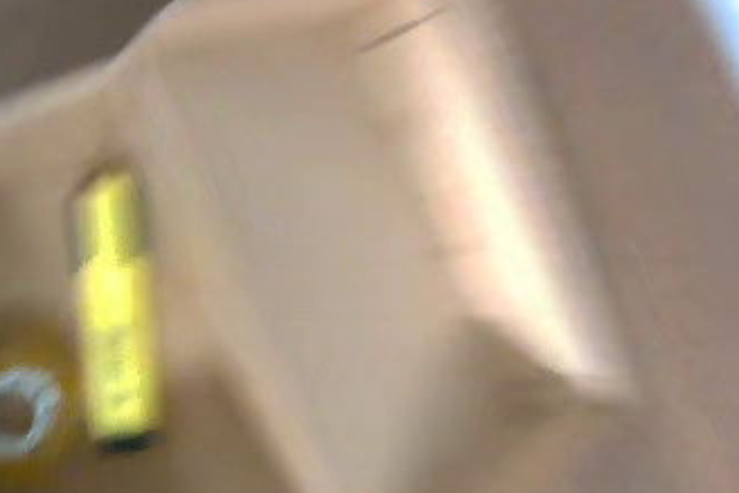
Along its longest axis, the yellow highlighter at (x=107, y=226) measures 5.0 inches.
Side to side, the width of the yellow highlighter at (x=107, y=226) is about 1.3 inches.
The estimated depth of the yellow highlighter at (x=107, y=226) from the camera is 12.8 inches.
